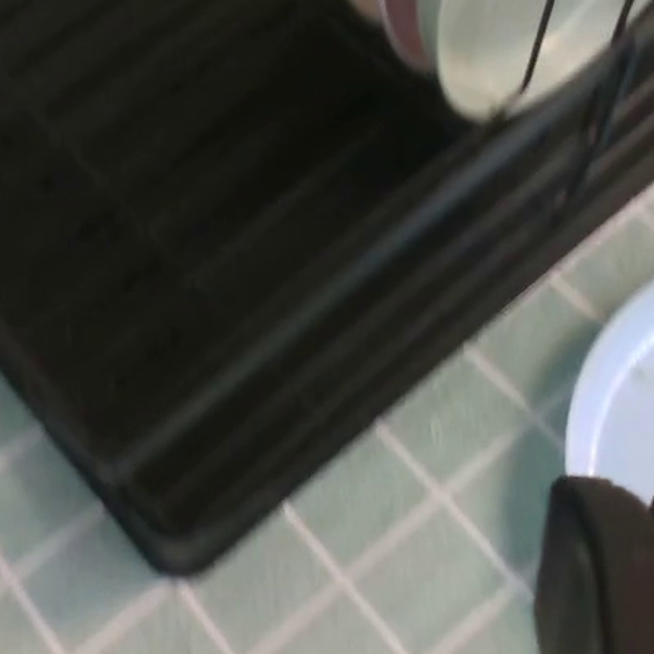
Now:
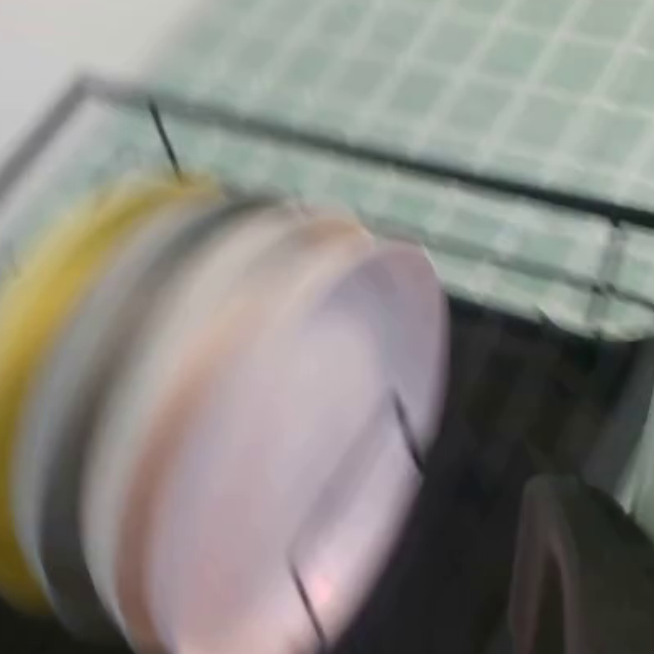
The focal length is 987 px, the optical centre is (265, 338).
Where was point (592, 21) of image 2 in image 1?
out of view
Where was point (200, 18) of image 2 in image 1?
out of view
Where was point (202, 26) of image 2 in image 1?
out of view
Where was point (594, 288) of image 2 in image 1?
out of view
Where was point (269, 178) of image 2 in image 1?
out of view
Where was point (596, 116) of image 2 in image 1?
out of view
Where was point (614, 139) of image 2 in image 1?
out of view
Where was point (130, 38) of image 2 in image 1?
out of view
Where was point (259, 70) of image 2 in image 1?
out of view
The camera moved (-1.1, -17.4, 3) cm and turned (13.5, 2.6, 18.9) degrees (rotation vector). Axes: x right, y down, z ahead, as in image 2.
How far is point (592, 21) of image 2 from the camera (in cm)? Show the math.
Match in image 1: out of view, so can't triangulate
Estimated depth ≈ 53.7 cm
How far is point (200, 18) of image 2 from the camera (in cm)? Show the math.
Match in image 1: out of view, so can't triangulate
Estimated depth ≈ 65.9 cm
